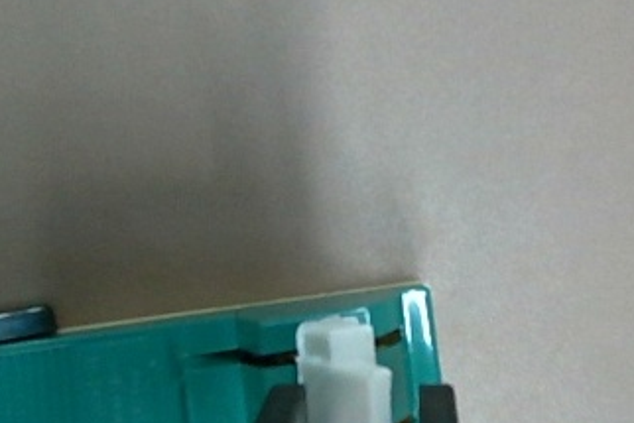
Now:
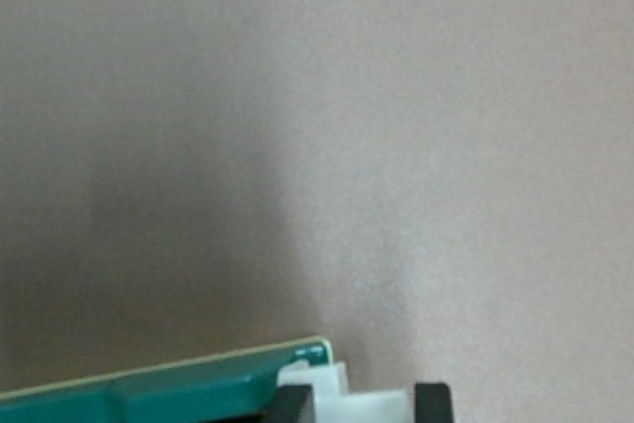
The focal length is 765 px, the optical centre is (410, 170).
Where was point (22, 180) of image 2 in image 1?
[154, 128]
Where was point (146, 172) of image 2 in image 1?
[264, 124]
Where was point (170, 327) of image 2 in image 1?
[283, 266]
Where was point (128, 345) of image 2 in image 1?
[246, 281]
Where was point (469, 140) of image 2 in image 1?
[558, 104]
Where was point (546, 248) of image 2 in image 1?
[627, 208]
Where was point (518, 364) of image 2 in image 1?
[598, 315]
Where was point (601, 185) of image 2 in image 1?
out of view
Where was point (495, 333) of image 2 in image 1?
[577, 284]
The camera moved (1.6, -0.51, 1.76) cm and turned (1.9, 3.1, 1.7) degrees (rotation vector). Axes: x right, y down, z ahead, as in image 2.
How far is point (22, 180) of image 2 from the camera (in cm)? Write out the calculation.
Match in image 1: (154, 128)
Lens distortion: small
With the camera's turn undone = (154, 128) rotated by (-1.9, -3.1, -1.7) degrees = (107, 161)
Shift in x = 107 - 22 = 85 px
Pixels from centre = 107 - 410 = -303 px
Depth = (focal length * move right - pixels from centre * move ahead) / shift = (765 * 1.6 - (-303) * 1.76) / 85 = (1224 - (-533.28)) / 85 = 1757.28 / 85 = 20.7 cm
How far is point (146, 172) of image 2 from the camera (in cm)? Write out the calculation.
Match in image 1: (264, 124)
Lens distortion: small
With the camera's turn undone = (264, 124) rotated by (-1.9, -3.1, -1.7) degrees = (220, 154)
Shift in x = 220 - 146 = 74 px
Pixels from centre = 220 - 410 = -190 px
Depth = (focal length * move right - pixels from centre * move ahead) / shift = (765 * 1.6 - (-190) * 1.76) / 74 = (1224 - (-334.4)) / 74 = 1558.4 / 74 = 21.1 cm
